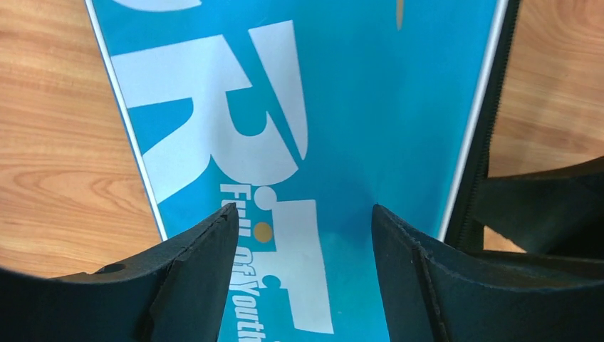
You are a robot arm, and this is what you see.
Input: Which object has the greater depth, the spot at x=90, y=171 or the spot at x=146, y=89?
Output: spot at x=90, y=171
Input: Identify the one closer to the camera: the spot at x=513, y=227 or the spot at x=422, y=211.
Output: spot at x=422, y=211
Input: Let me know the depth of the spot at x=343, y=259. (in m)
Output: 0.167
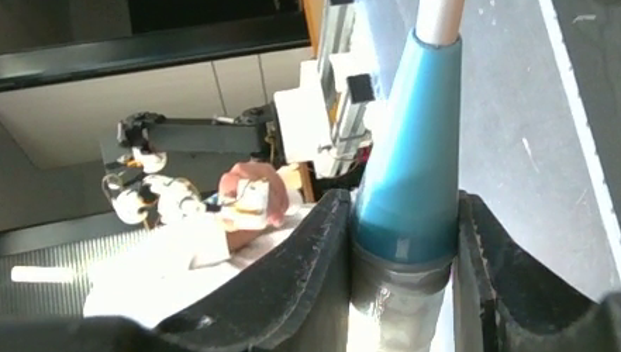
Input: Which object has the greater depth, the spot at x=79, y=14 or the spot at x=366, y=65?
Output: spot at x=79, y=14
Input: Identify the one closer to the camera: the spot at x=517, y=185 or the spot at x=104, y=123.
Output: spot at x=517, y=185
Input: Let me know the depth of the spot at x=89, y=4. (in m)
Output: 4.527
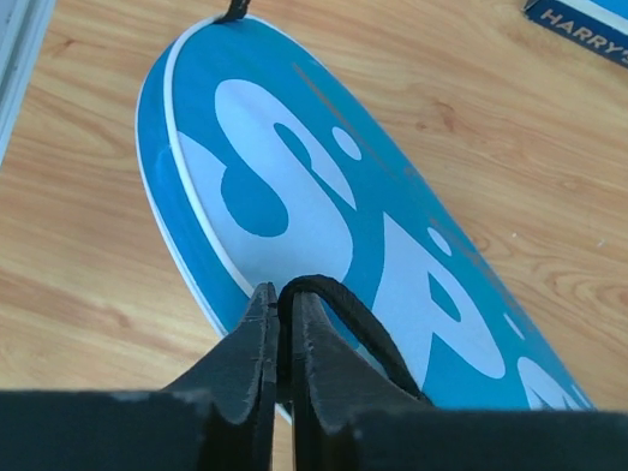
Input: Let me know the depth of the spot at x=106, y=150. (in m)
Output: 0.353
